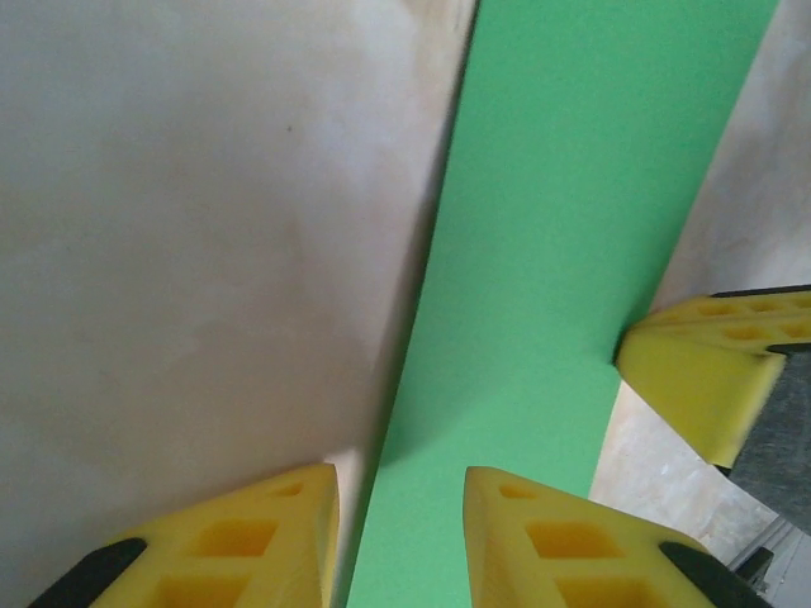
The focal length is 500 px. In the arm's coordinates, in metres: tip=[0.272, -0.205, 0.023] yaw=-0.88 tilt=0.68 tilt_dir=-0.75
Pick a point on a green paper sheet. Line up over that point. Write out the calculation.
Green paper sheet: pixel (596, 107)
Going straight down, the gripper lands at: (371, 463)
Error right in the image: about 0.059 m
Error up in the image: about 0.068 m
Image right, in the arm's axes = (cos(yaw), sin(yaw)) = (cos(-0.88), sin(-0.88)) = (0.637, -0.771)
Image up, in the arm's axes = (-sin(yaw), cos(yaw)) = (0.771, 0.637)
Move = error right * image right + error up * image up = 0.059 * (0.637, -0.771) + 0.068 * (0.771, 0.637) = (0.090, -0.002) m
Target = tip + move = (0.272, -0.205) + (0.090, -0.002) = (0.362, -0.207) m
Length of the move = sqrt(0.090^2 + (-0.002)^2) = 0.090 m
Lined up before moving (within 0.02 m)? 0.090 >= 0.02, so no
